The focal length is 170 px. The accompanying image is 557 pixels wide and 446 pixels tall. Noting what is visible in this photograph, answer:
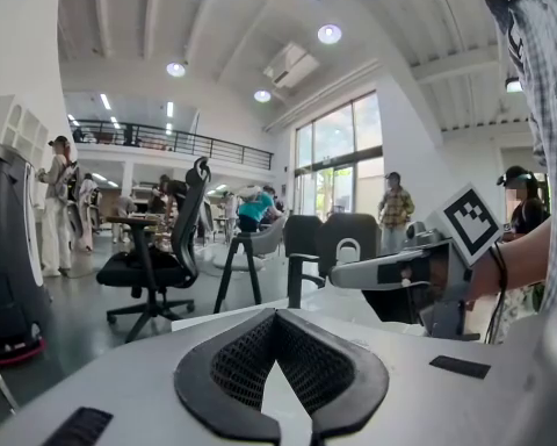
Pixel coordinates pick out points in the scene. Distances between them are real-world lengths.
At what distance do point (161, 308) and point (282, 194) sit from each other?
5.75 m

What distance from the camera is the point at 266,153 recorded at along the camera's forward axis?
6.56 meters

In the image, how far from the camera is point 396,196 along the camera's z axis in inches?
102.72

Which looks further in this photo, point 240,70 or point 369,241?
point 240,70

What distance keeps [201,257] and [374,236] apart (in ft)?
9.20

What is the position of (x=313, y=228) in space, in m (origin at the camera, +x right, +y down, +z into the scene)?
(0.299, 0.044, 1.464)

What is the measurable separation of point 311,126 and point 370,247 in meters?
5.77

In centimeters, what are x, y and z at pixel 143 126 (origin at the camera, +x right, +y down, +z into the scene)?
(-410.7, -298.2, 412.2)

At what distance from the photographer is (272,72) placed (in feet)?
12.95

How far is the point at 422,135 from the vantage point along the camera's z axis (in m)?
2.68

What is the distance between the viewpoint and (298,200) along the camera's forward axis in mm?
6002

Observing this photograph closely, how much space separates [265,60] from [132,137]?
4.67 meters

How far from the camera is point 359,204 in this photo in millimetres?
4317

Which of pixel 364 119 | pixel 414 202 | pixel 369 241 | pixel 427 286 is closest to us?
pixel 427 286

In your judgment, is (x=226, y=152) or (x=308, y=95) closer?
(x=308, y=95)

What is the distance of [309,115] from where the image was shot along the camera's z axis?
5.32 m

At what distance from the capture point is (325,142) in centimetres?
512.9

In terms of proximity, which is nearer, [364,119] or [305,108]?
[364,119]

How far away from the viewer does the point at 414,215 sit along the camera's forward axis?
2928mm

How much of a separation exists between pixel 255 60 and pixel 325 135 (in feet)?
10.35

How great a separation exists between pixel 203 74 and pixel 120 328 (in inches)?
279.77

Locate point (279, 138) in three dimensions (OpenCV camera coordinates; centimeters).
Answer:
(4.0, -329.8, 647.6)

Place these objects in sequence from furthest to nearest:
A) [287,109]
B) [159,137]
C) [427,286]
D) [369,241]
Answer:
[287,109]
[159,137]
[369,241]
[427,286]
